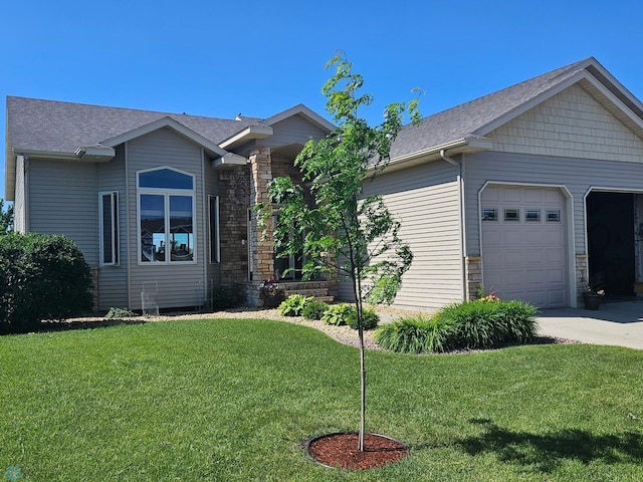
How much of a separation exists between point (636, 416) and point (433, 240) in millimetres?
7209

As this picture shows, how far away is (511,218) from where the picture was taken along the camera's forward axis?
467 inches

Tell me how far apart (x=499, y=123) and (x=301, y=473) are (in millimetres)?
9459

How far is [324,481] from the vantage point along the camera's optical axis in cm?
348

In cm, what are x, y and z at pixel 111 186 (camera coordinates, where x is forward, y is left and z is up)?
(1238, 514, 134)

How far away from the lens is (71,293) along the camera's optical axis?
32.2 feet

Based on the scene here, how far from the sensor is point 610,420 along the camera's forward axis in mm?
4645

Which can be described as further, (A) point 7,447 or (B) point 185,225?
(B) point 185,225

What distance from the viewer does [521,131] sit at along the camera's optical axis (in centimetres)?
1180

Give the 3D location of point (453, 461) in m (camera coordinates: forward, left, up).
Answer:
(3.81, -0.99, -1.66)

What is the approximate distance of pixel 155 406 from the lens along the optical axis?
4934 mm

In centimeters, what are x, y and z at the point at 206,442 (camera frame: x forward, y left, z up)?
(409, 93, -162)

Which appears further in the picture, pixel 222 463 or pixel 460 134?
pixel 460 134

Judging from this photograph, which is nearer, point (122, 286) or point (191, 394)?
point (191, 394)

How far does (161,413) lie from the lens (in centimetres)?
474

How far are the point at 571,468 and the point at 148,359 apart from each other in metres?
5.02

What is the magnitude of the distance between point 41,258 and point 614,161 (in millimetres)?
13670

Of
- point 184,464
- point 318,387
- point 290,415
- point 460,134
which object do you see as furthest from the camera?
point 460,134

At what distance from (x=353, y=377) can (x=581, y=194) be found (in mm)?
9316

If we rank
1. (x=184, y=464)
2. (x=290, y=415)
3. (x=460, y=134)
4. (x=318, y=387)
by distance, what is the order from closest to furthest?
(x=184, y=464) → (x=290, y=415) → (x=318, y=387) → (x=460, y=134)

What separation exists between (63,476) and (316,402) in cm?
245

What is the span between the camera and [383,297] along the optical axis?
13.6 ft

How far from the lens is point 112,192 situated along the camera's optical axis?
1235 centimetres
